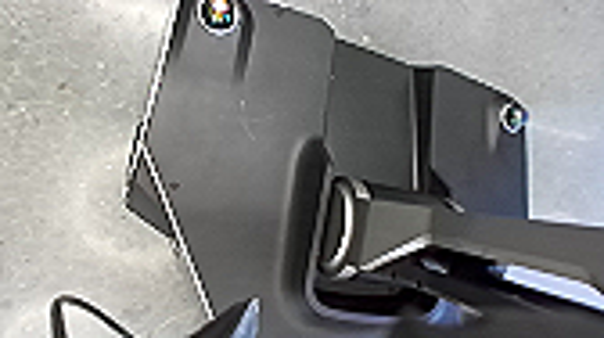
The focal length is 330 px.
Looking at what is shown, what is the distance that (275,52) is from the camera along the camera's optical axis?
1.501 feet

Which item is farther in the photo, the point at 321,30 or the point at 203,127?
the point at 321,30

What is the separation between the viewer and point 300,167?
434 mm

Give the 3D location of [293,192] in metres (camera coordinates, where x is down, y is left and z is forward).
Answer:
(0.030, 0.012, 0.425)

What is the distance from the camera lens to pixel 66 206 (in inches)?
25.16

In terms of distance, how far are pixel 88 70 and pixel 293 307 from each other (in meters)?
0.612

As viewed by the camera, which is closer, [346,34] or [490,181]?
[490,181]

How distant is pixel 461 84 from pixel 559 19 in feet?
2.856

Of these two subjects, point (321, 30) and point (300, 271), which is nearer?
point (300, 271)

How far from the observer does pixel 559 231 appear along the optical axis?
237mm

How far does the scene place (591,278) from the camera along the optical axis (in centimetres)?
20.5

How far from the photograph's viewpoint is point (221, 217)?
393mm

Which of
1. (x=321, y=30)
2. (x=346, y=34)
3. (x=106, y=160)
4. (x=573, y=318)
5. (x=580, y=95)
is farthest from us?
(x=580, y=95)

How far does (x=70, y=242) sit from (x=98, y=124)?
9.47 inches

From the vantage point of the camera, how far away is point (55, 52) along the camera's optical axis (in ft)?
2.085

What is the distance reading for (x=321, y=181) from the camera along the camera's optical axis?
0.409m

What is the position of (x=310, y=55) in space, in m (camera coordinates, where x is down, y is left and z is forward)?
(-0.166, -0.013, 0.477)

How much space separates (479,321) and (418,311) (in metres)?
0.295

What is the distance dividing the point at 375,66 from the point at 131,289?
0.652 metres

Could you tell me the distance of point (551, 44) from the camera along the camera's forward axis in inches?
43.37

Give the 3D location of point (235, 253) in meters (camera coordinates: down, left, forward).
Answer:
(0.101, 0.079, 0.389)

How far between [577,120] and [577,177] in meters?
0.202

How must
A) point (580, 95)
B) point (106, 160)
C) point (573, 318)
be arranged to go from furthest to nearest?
1. point (580, 95)
2. point (106, 160)
3. point (573, 318)
